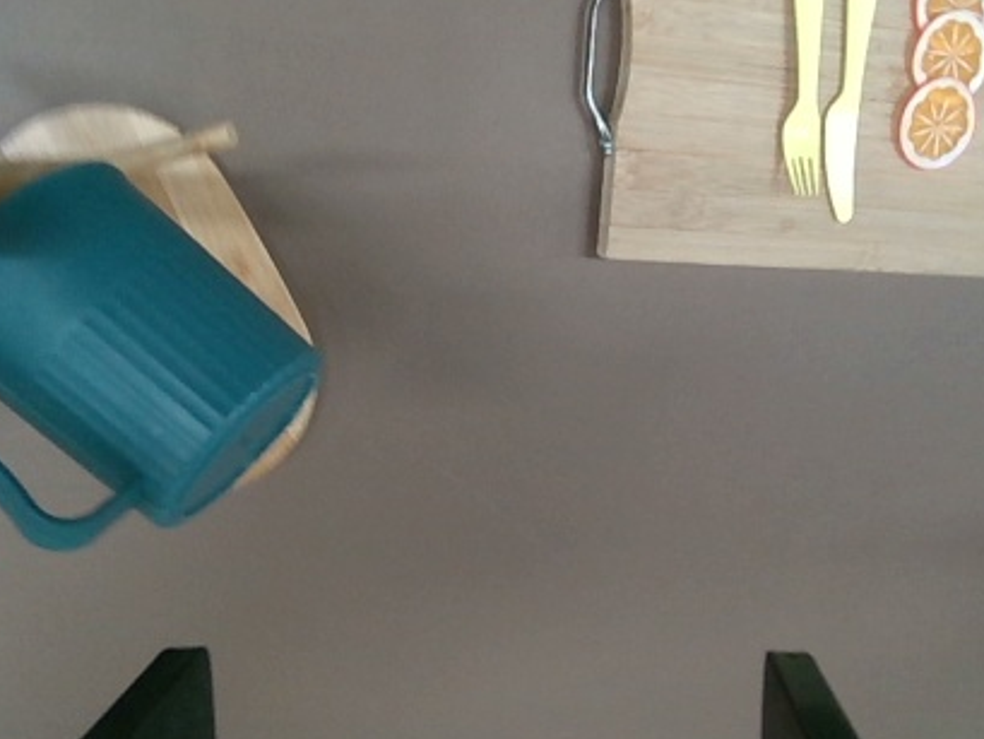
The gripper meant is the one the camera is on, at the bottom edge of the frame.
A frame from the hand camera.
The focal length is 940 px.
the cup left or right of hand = left
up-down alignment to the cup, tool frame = up by 7cm
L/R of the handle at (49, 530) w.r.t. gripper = left
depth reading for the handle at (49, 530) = 28cm
